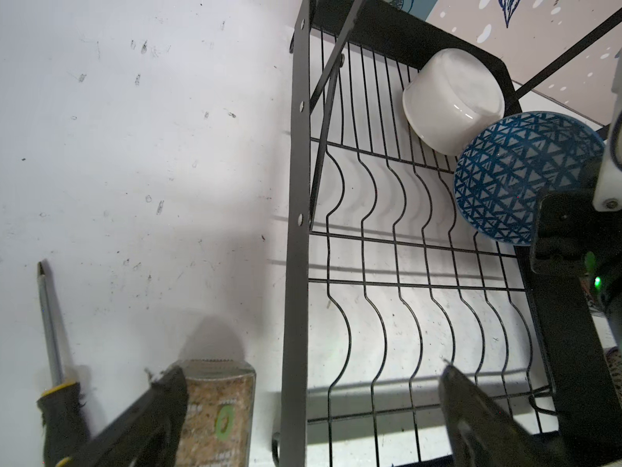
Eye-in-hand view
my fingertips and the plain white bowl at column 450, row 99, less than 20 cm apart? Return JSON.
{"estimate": false}
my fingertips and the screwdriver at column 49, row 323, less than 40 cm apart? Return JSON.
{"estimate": true}
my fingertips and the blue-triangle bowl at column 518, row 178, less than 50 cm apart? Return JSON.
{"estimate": true}
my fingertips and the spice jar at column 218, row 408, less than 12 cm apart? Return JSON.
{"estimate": true}
